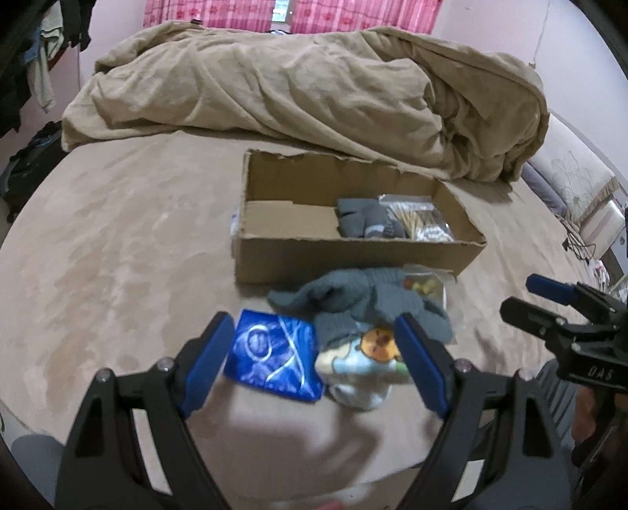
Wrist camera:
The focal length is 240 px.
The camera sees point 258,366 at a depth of 15.2 centimetres.
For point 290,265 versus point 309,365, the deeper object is point 290,265.
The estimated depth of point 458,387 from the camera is 6.3 centimetres.
